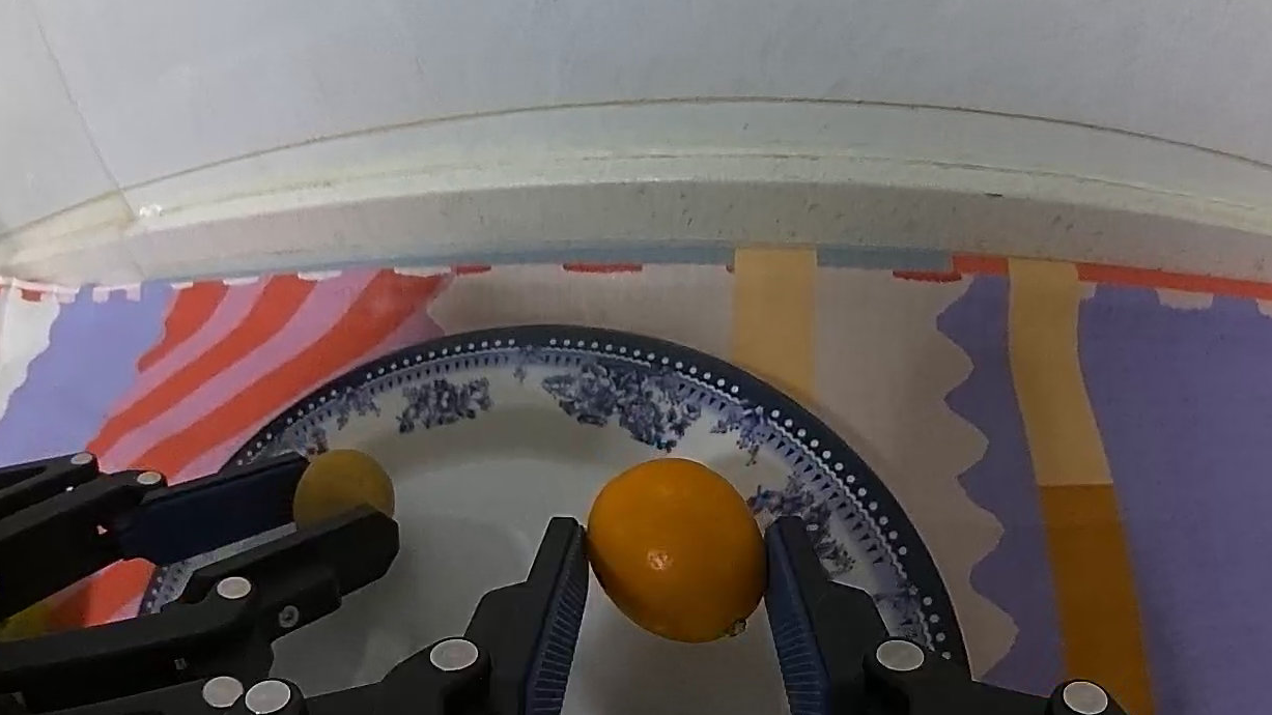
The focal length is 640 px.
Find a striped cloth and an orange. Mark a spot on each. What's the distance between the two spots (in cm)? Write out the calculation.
Striped cloth: pixel (1184, 479), depth ≈ 14.1 cm
Orange: pixel (676, 549), depth ≈ 10.7 cm
Gap across the image ≈ 14.8 cm
Depth gap = 14.1 − 10.7 = 3.4 cm
Total distance = √(gap across the image² + depth gap²) = √(14.8² + 3.4²) = 15.2 cm
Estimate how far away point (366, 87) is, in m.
0.186
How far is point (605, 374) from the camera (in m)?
0.177
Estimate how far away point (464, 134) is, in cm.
19.6
